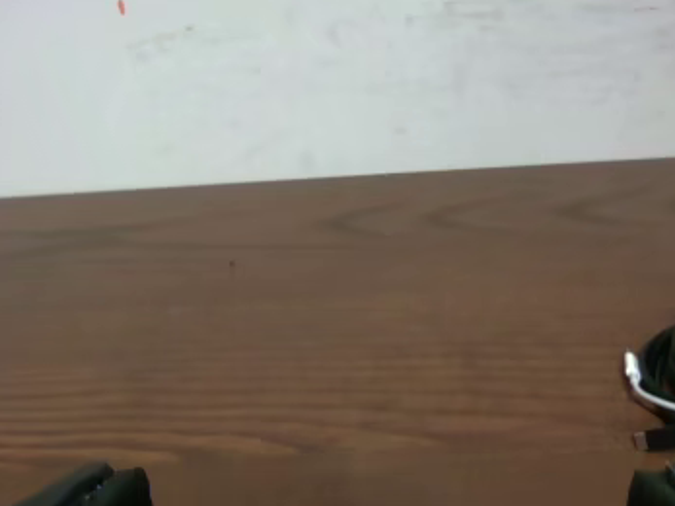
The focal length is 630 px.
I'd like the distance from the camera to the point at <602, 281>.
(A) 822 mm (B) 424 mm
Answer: (B) 424 mm
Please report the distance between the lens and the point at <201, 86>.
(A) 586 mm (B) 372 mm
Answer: (A) 586 mm
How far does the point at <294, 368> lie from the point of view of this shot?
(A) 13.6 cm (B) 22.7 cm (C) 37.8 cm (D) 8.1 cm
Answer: (C) 37.8 cm
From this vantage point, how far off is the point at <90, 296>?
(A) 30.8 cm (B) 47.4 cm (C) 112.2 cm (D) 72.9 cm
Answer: (B) 47.4 cm
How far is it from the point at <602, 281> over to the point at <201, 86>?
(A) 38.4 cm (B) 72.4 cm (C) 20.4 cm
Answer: (A) 38.4 cm
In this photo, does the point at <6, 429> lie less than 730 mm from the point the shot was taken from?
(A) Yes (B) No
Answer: (A) Yes
